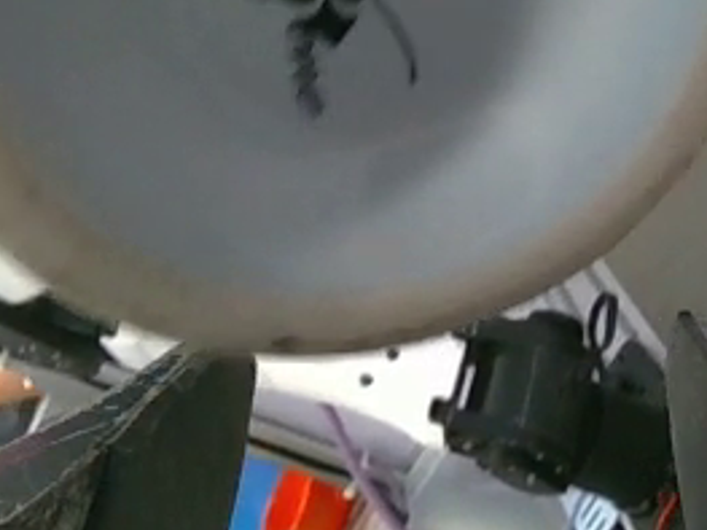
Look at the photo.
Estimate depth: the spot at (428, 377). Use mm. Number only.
562
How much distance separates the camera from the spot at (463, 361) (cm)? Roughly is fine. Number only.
56
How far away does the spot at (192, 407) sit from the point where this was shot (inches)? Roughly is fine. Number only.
5
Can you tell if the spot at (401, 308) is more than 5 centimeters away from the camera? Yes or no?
yes
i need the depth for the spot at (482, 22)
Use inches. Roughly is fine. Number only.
3
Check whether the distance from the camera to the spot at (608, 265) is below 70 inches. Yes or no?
yes
